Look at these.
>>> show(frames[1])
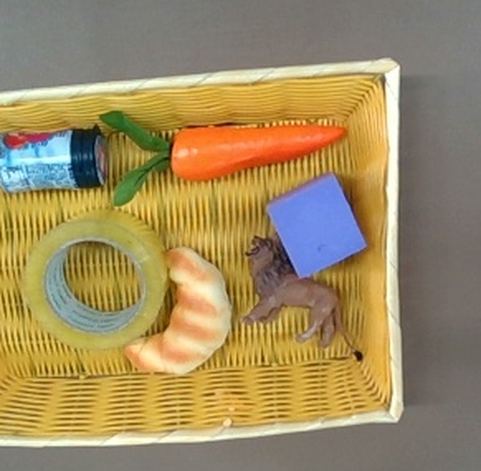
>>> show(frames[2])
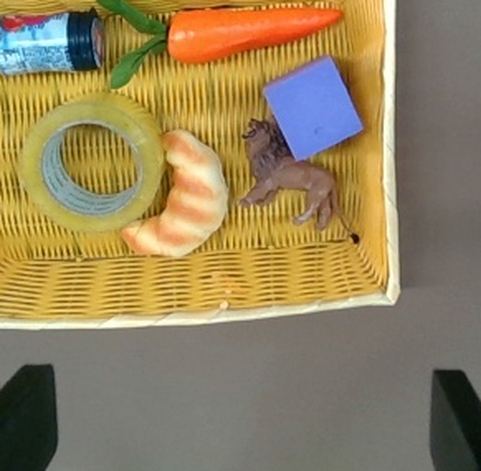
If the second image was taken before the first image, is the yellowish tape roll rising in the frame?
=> no
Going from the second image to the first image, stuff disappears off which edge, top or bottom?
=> bottom
